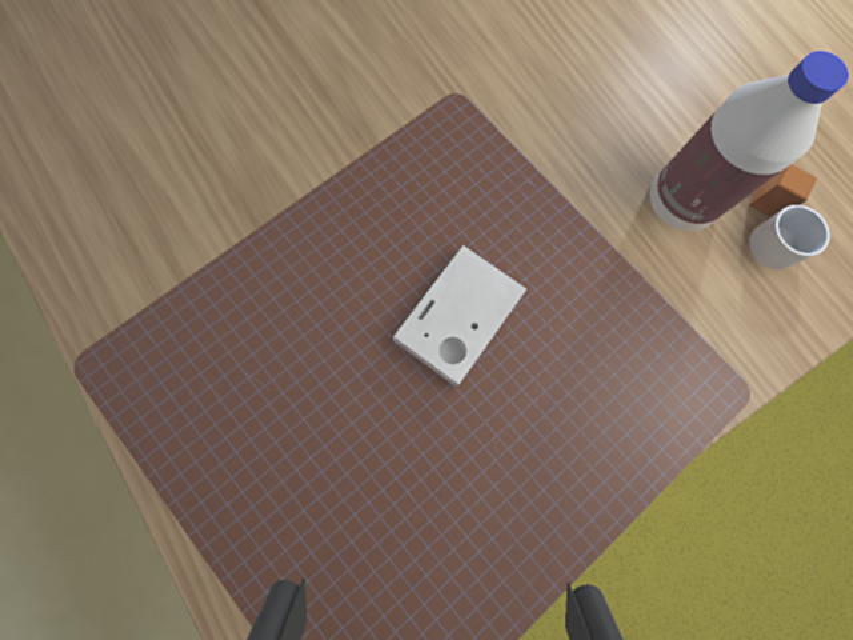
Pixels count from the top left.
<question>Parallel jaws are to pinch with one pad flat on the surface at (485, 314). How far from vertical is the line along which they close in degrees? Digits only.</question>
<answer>0</answer>
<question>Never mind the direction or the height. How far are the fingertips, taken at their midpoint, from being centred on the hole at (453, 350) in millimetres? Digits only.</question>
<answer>123</answer>
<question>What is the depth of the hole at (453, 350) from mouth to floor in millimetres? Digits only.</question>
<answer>16</answer>
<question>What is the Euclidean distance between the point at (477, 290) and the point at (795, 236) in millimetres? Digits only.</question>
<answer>307</answer>
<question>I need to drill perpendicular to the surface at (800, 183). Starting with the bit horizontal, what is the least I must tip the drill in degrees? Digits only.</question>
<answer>90</answer>
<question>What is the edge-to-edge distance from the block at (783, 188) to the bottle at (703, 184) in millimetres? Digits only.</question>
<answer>27</answer>
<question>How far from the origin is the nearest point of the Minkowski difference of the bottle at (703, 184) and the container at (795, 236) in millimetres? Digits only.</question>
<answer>34</answer>
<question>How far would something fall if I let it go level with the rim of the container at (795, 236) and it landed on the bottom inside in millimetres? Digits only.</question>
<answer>34</answer>
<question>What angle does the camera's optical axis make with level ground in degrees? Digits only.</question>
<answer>75</answer>
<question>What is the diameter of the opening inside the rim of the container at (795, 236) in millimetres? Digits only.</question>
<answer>43</answer>
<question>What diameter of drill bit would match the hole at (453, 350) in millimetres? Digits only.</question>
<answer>23</answer>
